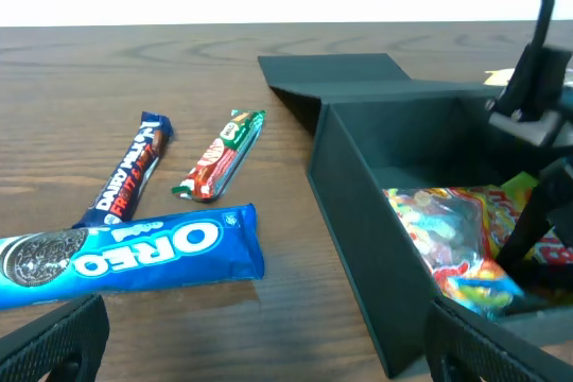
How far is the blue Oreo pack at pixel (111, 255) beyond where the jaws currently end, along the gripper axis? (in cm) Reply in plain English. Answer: Still 9.9 cm.
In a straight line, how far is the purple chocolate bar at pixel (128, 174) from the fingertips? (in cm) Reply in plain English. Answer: Something like 21.4 cm.
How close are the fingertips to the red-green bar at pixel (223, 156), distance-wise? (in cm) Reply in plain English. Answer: Around 21.6 cm to the red-green bar at pixel (223, 156).
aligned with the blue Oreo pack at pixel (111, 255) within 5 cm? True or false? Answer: false
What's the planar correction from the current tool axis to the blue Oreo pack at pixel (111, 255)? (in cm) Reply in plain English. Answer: The sideways and vertical offset from the gripper's axis to the blue Oreo pack at pixel (111, 255) is 9.1 cm left and 5.4 cm down.
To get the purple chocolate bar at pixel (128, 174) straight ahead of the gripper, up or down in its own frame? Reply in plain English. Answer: To aim directly at the purple chocolate bar at pixel (128, 174), the end effector must shift, in its own frame, down.
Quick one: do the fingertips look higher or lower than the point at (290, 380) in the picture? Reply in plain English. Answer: In the picture, the fingertips appear higher than the point at (290, 380).
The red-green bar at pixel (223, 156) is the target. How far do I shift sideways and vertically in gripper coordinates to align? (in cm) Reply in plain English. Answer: Aligning the claw with the red-green bar at pixel (223, 156) in gripper coordinates takes 3.4 cm left and 3.2 cm down.
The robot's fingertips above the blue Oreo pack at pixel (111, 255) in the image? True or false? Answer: False.
